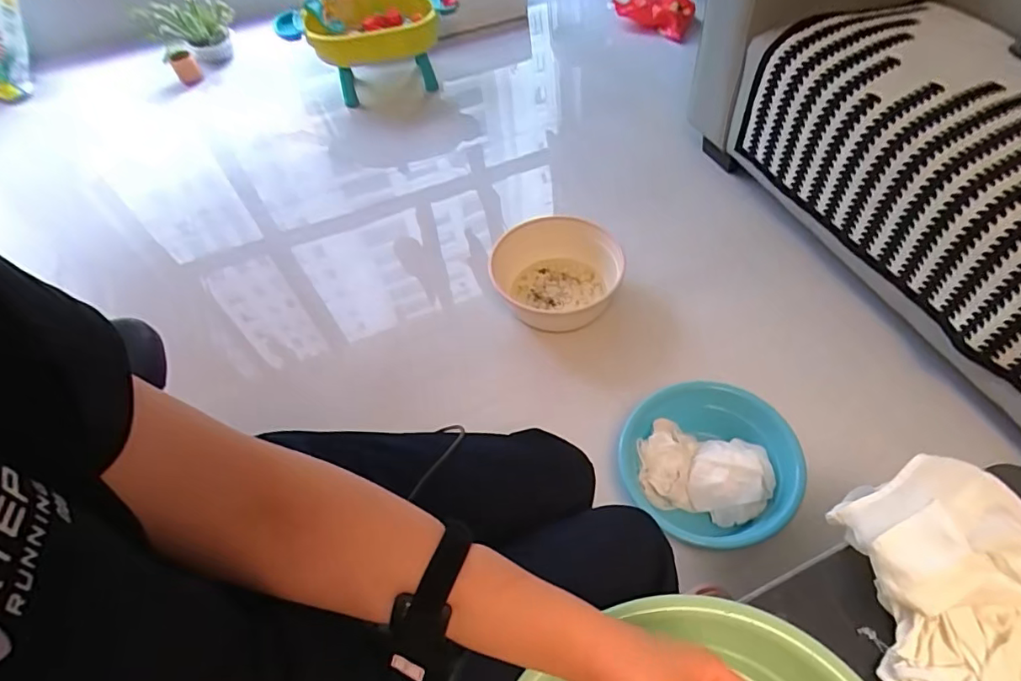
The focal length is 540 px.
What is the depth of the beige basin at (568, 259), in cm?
130.2
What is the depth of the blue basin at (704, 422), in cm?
106.7
